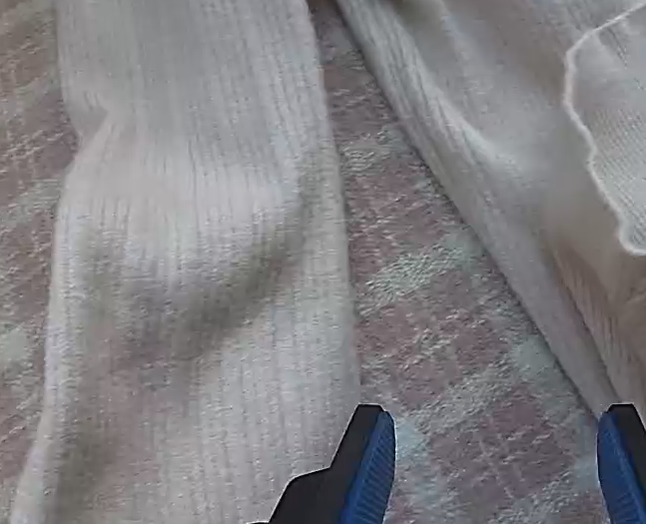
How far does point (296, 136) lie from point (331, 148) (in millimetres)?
11

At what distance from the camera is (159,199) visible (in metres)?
0.17

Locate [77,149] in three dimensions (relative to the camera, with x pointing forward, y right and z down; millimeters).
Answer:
(182, -80, -34)

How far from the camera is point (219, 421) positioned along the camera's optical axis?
6.05 inches

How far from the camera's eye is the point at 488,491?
6.39 inches

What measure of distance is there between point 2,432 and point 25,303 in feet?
0.13

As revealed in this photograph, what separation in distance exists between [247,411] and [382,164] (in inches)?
3.29

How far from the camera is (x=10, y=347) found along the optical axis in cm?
17.0

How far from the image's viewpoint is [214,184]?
17.3 cm

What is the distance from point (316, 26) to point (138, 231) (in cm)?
9.6

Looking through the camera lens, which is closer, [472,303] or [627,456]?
[627,456]

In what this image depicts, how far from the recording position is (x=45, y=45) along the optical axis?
192 mm

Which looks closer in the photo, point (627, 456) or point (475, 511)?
point (627, 456)

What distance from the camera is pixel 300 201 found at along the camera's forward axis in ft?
0.56

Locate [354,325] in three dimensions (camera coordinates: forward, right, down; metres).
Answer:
(0.170, 0.009, 0.018)

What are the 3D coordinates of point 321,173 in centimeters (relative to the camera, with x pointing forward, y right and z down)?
(17.3, -0.1, -2.5)

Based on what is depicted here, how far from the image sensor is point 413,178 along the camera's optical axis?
18.5 cm

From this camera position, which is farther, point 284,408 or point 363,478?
point 284,408

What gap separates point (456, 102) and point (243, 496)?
0.13 m

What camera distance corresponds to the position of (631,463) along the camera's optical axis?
8.7cm

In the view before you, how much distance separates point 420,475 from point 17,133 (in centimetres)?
16.6
